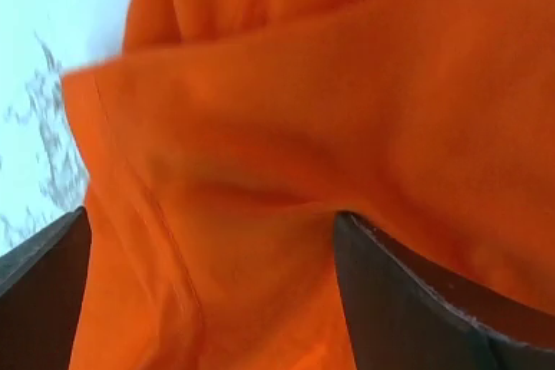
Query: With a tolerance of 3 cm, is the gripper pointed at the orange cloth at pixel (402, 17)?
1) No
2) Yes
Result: 1
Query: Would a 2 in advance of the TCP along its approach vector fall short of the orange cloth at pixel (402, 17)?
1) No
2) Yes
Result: 1
